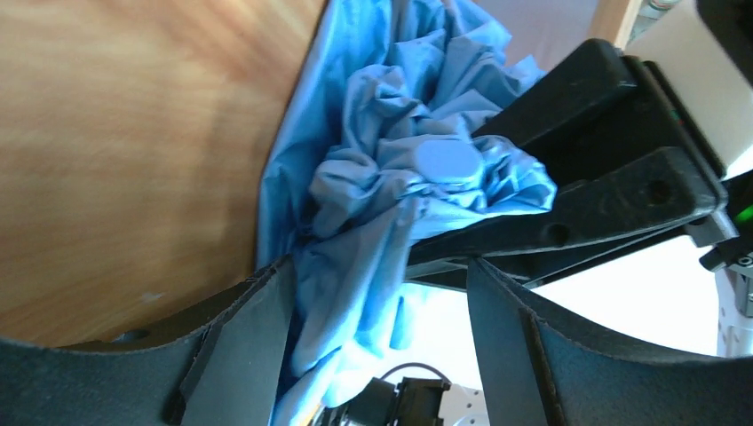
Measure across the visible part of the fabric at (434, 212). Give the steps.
Actual size ≈ 9.6 cm
Edges: (259, 212), (540, 212)
Apparent size = 540 - 259 = 281 px
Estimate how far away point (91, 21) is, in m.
0.061
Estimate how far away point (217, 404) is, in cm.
7.8
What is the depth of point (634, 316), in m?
0.730
